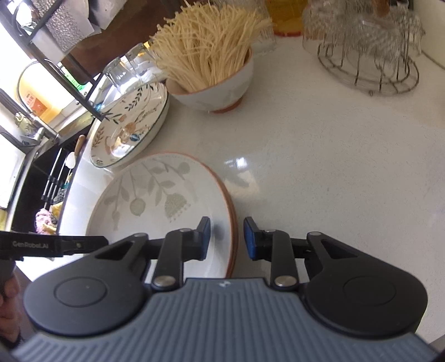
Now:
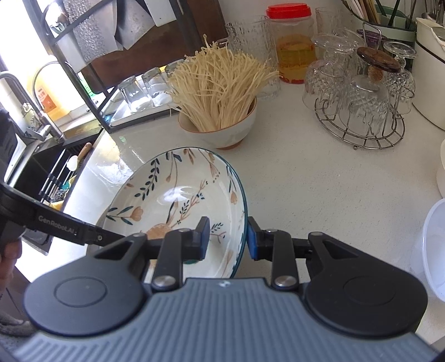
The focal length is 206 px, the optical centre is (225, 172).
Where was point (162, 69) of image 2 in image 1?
[146, 44]
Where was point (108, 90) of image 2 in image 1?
[95, 78]
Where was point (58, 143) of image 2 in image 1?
[54, 144]
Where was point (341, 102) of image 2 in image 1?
[348, 44]
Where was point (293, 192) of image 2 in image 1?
[310, 148]
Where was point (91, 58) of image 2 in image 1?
[68, 47]
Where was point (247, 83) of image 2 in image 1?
[238, 33]
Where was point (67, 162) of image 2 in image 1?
[65, 160]
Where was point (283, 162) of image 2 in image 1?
[293, 115]
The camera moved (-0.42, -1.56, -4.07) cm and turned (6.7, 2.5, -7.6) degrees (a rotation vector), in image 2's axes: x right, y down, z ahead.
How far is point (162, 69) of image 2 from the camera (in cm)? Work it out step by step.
In image 1: (146, 44)
Lens distortion: too large to triangulate
Depth by eye ≈ 43.7 cm
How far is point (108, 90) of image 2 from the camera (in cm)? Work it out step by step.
In image 1: (95, 78)
Lens distortion: too large to triangulate
Depth by eye ≈ 47.5 cm
